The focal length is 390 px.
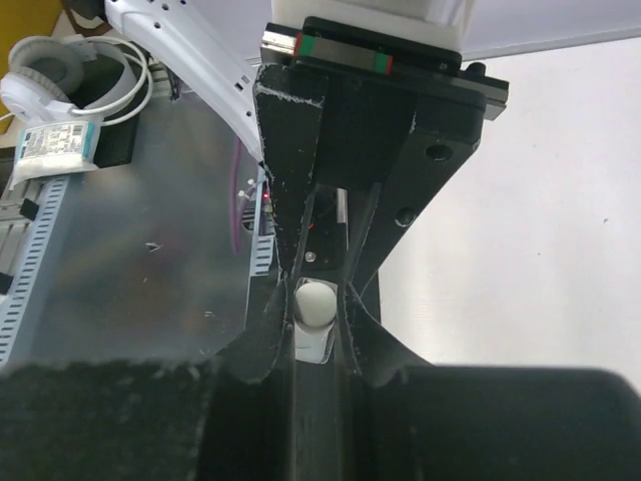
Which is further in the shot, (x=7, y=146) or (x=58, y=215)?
(x=7, y=146)

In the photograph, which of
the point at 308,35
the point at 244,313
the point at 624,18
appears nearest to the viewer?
the point at 308,35

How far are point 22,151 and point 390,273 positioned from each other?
596mm

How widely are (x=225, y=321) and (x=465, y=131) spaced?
427mm

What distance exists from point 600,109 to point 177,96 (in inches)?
25.87

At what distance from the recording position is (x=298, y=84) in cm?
11.6

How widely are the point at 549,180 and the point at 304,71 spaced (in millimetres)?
481

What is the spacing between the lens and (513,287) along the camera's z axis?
446 mm

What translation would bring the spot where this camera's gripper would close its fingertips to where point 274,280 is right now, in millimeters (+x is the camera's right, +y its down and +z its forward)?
(-58, 26, 349)

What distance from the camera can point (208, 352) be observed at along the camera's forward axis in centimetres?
47.5

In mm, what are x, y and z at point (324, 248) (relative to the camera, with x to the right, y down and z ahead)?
(3, 3, 500)

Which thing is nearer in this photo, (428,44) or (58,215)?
(428,44)

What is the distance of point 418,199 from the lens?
14.3cm

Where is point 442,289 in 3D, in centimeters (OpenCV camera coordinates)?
(14.2, 5.1, 46.0)

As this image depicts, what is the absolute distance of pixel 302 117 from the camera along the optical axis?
0.400 feet

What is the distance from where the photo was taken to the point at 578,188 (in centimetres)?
48.2

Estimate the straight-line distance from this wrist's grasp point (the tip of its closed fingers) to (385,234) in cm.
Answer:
3.5

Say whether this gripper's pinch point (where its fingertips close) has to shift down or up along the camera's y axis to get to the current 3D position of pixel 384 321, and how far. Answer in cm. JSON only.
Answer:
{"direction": "down", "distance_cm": 7.1}

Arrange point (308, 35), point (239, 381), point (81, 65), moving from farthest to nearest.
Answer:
point (81, 65), point (308, 35), point (239, 381)

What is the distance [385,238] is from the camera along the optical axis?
0.157 metres

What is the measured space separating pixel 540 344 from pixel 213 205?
0.452 metres

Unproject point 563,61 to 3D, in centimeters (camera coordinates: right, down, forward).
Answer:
(35.7, -27.2, 57.2)

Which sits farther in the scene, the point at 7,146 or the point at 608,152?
the point at 7,146

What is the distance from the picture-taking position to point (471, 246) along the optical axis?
0.476m

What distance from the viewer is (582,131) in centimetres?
51.5

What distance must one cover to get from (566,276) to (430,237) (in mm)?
157

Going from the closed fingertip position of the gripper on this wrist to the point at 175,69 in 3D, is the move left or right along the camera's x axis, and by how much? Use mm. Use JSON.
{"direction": "left", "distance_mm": 136}
